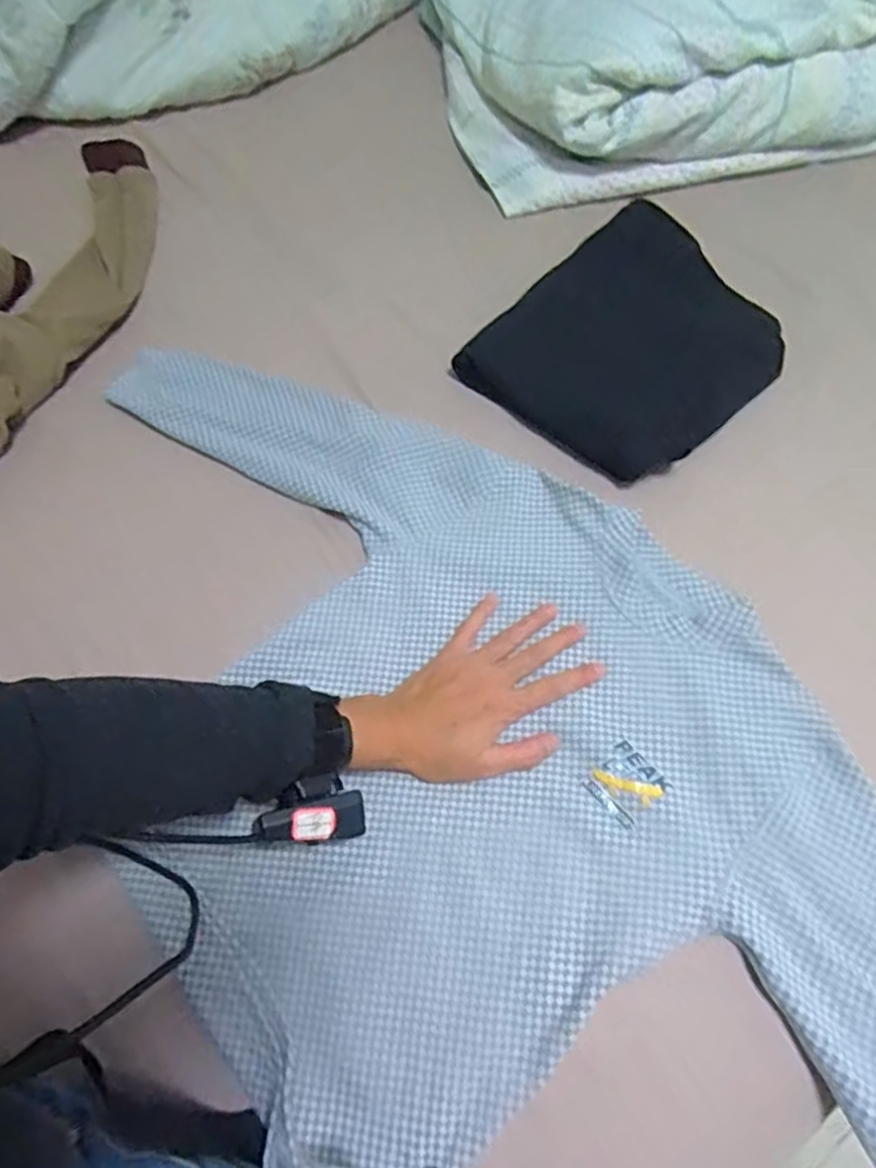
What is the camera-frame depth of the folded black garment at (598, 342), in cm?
63.1
